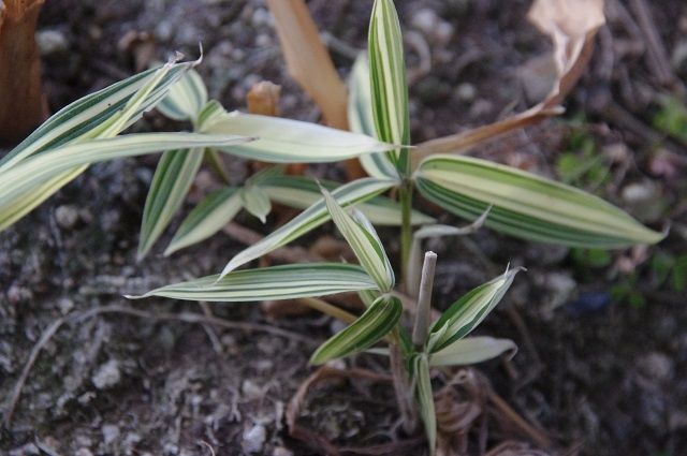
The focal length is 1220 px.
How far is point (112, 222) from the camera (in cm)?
46.2
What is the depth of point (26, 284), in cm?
43.9
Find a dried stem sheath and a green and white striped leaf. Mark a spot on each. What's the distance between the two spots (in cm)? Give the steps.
Dried stem sheath: pixel (424, 302), depth ≈ 37.6 cm
Green and white striped leaf: pixel (269, 284), depth ≈ 38.0 cm
Difference in the image plane ≈ 4.8 cm
Depth difference = 38.0 − 37.6 = 0.4 cm
Total distance = √(difference in the image plane² + depth difference²) = √(4.8² + 0.4²) = 4.8 cm
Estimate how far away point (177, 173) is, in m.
0.43
